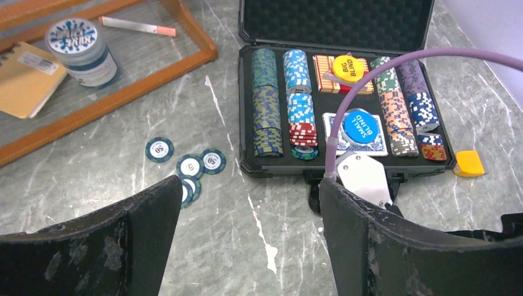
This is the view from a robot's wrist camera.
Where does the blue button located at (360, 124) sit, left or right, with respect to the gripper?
right
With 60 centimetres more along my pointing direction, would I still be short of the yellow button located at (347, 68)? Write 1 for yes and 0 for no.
0
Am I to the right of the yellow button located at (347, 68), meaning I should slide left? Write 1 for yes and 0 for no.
0
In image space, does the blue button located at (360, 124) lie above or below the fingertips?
above
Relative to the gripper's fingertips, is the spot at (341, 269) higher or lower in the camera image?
lower
